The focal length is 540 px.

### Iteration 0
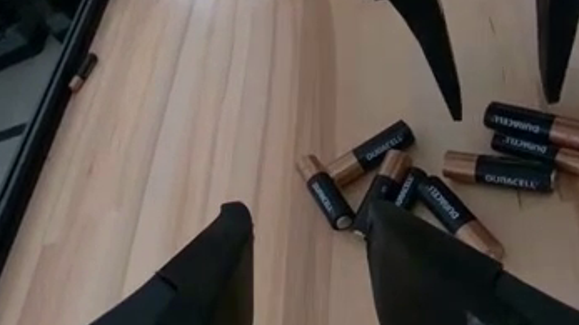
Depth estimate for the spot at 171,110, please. 418 millimetres
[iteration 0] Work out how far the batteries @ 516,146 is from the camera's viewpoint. 260 millimetres
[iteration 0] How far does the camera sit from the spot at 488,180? 258 millimetres

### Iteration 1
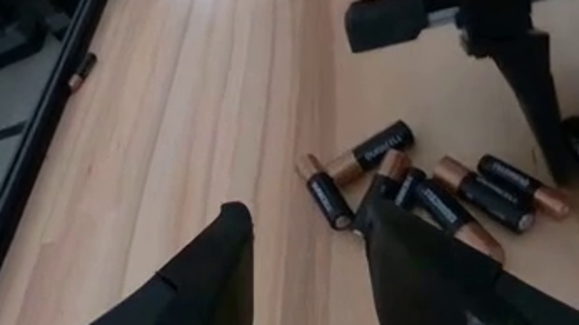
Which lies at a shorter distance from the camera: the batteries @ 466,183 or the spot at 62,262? the batteries @ 466,183
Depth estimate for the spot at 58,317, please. 350 millimetres

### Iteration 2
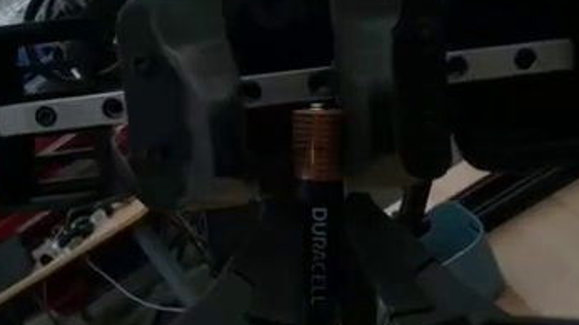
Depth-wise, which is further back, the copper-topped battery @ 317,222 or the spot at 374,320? the copper-topped battery @ 317,222
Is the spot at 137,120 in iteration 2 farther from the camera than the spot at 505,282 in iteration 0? yes
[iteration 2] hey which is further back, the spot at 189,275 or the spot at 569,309 the spot at 189,275

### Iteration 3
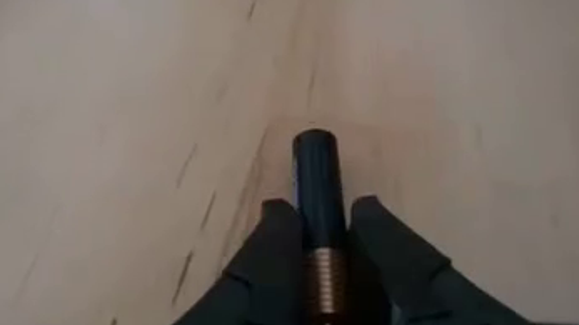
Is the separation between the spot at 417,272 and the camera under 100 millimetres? yes
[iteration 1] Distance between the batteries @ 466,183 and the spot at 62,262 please 278 millimetres
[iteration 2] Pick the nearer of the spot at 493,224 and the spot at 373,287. the spot at 373,287

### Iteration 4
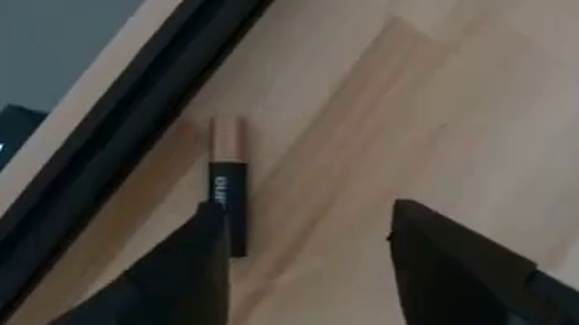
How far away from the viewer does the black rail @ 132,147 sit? 187 millimetres
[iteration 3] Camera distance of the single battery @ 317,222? 98 millimetres
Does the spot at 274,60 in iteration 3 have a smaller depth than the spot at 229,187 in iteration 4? yes
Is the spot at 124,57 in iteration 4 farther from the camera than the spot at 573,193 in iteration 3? yes
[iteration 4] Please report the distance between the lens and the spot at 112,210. 194 millimetres
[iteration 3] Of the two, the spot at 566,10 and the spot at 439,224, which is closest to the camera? the spot at 439,224
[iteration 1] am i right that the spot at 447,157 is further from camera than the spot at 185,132 no
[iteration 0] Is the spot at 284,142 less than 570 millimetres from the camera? yes
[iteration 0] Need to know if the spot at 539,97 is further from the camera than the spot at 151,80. no
